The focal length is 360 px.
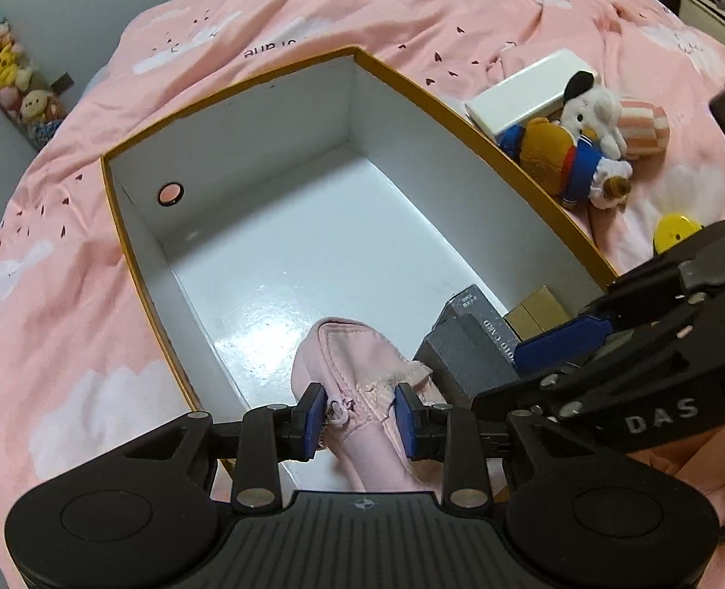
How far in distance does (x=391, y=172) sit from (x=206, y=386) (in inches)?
9.45

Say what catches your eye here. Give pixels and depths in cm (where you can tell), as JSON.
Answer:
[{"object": "dark grey box", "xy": [464, 360], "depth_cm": 18.6}, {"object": "yellow disc", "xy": [673, 232]}, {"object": "pink pouch", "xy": [362, 365], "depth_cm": 16.5}, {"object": "white box", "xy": [523, 98], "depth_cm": 31.4}]

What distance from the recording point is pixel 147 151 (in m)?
0.211

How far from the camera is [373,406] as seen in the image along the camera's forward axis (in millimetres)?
144

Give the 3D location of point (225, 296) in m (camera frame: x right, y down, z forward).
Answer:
(-0.109, 0.001, 0.273)

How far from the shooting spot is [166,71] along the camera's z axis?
414mm

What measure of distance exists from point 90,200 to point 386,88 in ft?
1.141

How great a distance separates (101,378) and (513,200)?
29.1cm

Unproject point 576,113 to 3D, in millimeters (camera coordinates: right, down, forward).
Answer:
(202, -173, 269)

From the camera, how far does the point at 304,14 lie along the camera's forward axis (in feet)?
1.446

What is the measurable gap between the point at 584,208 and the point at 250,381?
1.096 ft

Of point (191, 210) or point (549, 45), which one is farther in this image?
point (549, 45)

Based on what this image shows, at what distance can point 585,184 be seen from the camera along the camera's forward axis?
264 millimetres

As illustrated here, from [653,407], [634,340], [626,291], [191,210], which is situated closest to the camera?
[653,407]

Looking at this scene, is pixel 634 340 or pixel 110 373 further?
pixel 110 373

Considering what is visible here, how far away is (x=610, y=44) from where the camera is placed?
30.2cm

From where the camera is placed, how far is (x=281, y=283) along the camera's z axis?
0.280m

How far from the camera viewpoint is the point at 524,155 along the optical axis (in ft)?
0.965
